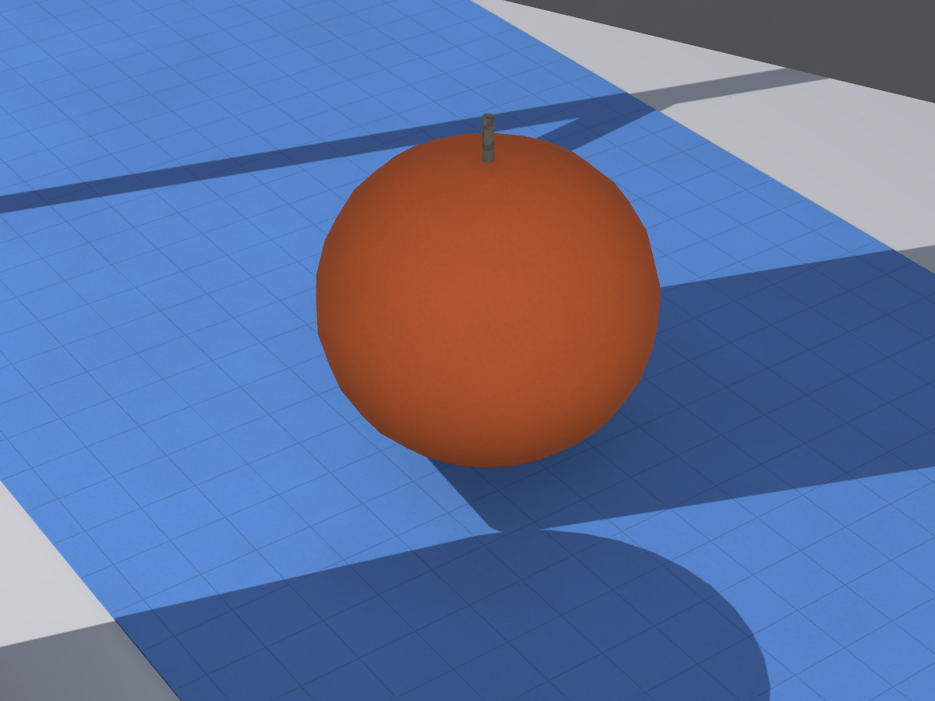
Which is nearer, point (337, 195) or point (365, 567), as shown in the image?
point (365, 567)

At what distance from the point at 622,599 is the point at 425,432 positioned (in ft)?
0.173

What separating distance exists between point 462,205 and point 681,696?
10.6 cm

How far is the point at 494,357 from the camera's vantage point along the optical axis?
0.383m

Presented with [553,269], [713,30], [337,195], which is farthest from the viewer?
[713,30]

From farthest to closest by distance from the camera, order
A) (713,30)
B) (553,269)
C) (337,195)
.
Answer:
(713,30) > (337,195) > (553,269)

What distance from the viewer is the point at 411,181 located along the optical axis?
1.298ft

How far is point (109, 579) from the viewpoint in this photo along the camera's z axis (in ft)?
1.293

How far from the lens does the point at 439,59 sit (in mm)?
590

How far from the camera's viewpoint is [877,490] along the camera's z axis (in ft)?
1.370

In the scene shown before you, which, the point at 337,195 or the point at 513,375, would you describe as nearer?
the point at 513,375

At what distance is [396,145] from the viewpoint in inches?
21.48

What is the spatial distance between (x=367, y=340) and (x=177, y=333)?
91 mm

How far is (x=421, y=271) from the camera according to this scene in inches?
15.10

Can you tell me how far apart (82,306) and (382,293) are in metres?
0.119

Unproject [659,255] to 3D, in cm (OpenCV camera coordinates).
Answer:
(5.0, -2.5, 49.7)

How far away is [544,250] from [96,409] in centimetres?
12.1

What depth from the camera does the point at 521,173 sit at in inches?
15.53

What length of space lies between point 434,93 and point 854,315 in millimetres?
159

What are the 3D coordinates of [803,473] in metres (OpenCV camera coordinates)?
(0.074, 0.027, 0.422)

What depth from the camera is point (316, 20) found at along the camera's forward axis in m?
0.613

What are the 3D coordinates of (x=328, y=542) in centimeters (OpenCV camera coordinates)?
(-2.9, 4.0, 40.4)

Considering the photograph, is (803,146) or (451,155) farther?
(803,146)
